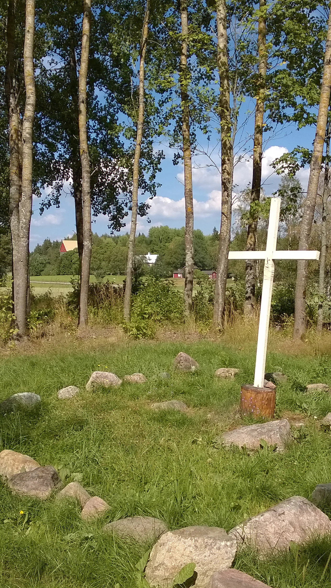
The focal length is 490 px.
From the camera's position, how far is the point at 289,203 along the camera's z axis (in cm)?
1231

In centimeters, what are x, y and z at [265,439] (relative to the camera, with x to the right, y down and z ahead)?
(96, 139, 471)

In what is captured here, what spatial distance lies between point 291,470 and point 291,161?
907 cm

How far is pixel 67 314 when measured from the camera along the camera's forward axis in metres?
13.8

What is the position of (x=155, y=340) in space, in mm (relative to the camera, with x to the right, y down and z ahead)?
(-214, 1075, 11425)

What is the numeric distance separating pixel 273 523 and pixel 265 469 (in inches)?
44.4

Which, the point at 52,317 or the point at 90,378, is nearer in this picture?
the point at 90,378

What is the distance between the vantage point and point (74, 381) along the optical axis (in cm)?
717

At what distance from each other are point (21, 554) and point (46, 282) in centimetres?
5114

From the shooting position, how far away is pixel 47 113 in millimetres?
17806

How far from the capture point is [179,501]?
3674 millimetres

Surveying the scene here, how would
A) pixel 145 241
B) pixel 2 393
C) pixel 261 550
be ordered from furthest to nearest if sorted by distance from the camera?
pixel 145 241, pixel 2 393, pixel 261 550

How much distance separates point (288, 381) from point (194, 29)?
9739 mm

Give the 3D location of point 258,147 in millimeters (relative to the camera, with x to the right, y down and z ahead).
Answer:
(2480, -3891, 12991)

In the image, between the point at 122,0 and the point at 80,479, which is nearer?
the point at 80,479

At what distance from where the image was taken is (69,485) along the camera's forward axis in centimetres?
390

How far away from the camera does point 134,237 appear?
1418 cm

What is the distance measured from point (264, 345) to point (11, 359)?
488 centimetres

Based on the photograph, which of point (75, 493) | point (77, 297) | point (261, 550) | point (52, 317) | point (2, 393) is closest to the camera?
point (261, 550)

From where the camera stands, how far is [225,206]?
1228cm

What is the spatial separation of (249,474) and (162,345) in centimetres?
591

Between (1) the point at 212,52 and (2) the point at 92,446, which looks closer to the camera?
(2) the point at 92,446

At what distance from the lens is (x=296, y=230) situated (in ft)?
79.2
